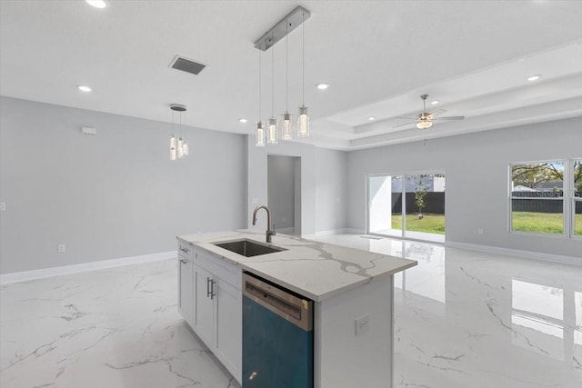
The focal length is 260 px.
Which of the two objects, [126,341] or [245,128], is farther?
[245,128]

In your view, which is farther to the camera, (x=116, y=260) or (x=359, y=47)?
(x=116, y=260)

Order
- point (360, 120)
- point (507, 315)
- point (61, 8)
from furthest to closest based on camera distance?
point (360, 120), point (507, 315), point (61, 8)

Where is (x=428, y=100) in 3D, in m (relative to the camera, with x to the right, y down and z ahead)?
(2.47, -1.68, 4.70)

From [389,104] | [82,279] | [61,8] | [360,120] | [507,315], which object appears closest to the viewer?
[61,8]

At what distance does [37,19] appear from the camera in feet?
6.89

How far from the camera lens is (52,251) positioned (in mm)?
4168

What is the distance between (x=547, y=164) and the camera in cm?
518

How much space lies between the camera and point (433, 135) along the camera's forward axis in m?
6.21

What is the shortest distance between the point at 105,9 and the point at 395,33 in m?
2.34

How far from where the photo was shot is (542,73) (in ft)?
12.0

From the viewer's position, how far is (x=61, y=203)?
4.23 m

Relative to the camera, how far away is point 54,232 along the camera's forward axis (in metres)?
4.17

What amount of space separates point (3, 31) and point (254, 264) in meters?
2.95

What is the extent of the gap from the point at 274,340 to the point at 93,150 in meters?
4.76

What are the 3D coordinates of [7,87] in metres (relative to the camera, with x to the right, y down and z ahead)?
(-3.77, -1.42, 3.49)

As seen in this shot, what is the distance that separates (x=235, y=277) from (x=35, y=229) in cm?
422

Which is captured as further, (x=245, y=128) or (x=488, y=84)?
(x=245, y=128)

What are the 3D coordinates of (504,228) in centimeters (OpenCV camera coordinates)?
(454, 74, 559)

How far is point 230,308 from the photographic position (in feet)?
5.98

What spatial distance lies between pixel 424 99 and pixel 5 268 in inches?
281

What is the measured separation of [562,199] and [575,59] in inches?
120

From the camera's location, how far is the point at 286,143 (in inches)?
281
